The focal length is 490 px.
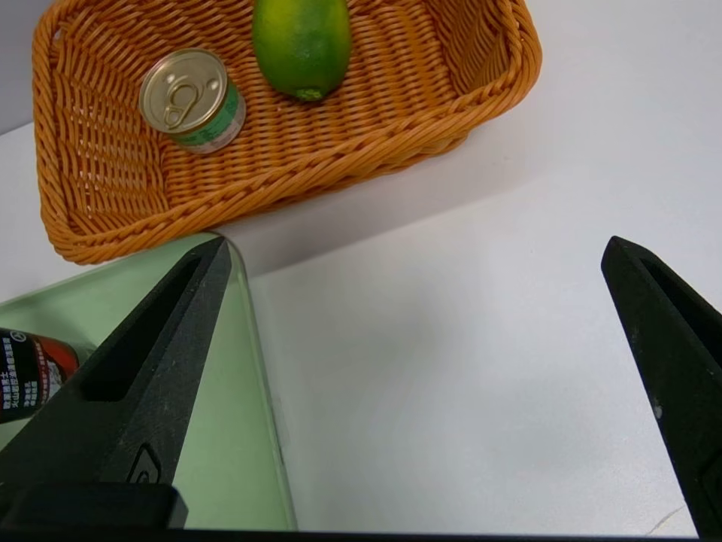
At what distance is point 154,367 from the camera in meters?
0.079

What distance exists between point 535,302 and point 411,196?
0.108 metres

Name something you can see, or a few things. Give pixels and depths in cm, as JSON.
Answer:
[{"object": "tin can", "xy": [192, 100], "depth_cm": 33.4}, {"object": "orange basket", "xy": [368, 150], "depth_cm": 25.3}]

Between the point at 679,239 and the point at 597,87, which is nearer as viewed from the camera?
the point at 679,239

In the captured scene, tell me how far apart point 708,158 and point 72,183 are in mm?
394

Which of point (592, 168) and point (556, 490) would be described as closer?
point (556, 490)

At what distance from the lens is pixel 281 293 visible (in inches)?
13.44

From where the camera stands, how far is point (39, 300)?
38.5cm

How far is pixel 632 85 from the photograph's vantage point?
0.318 meters

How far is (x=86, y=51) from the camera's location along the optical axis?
1.131ft

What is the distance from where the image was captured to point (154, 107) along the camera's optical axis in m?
0.339

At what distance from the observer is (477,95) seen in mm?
245

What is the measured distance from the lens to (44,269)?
1.302 feet

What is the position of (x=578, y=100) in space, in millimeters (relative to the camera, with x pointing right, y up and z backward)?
(147, 115, -325)

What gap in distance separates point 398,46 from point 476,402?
9.91 inches

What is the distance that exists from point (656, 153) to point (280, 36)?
24.6 centimetres

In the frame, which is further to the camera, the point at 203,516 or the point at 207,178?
the point at 207,178

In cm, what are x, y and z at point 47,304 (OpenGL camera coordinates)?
(-24.4, -2.6, -38.3)
